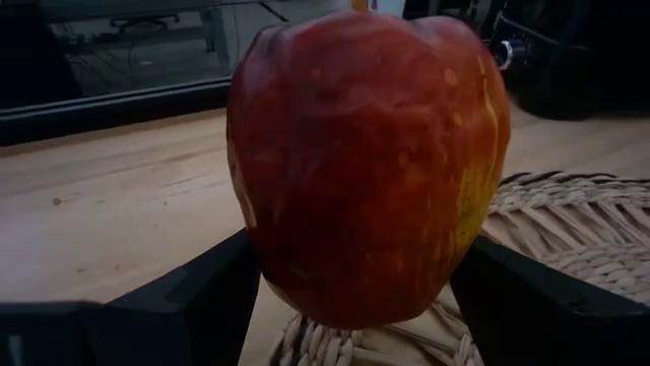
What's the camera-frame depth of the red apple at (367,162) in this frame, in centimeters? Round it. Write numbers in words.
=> Six centimetres
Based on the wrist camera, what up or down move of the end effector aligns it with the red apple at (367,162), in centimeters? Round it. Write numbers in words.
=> Up four centimetres
